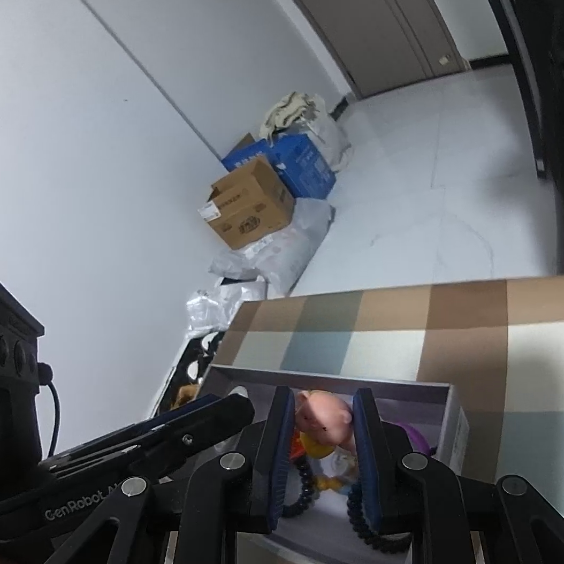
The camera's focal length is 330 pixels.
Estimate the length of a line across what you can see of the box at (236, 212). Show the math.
Actual size: about 29.4 cm
Edge pixels: (212, 228), (283, 183)
Size in pixels = sqrt((283 - 212)^2 + (228 - 183)^2) = 84 px
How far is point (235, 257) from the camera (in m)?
1.15
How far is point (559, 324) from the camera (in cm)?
18.1
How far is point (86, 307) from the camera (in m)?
0.80
